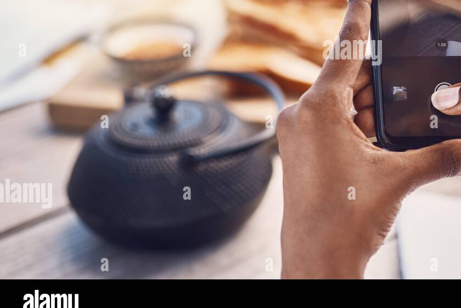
Question: check: width of the black cast iron teapot at <173, 168> < 20 centimeters? Return JSON.
Answer: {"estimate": true}

Question: Give me a length estimate for the small ceramic bowl at <150, 47>. In cm, please. Return JSON.
Answer: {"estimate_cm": 8.0}

Question: farther from camera: the black cast iron teapot at <173, 168> or the small ceramic bowl at <150, 47>? Return JSON.
Answer: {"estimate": "small ceramic bowl"}

Question: Estimate the true distance between the small ceramic bowl at <150, 47> and the black cast iron teapot at <173, 168>. In cm, please. Return JSON.
Answer: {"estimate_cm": 23.1}

Question: Looking at this picture, how long is the teapot lid at <167, 122> (cm)? Return JSON.
Answer: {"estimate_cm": 8.5}

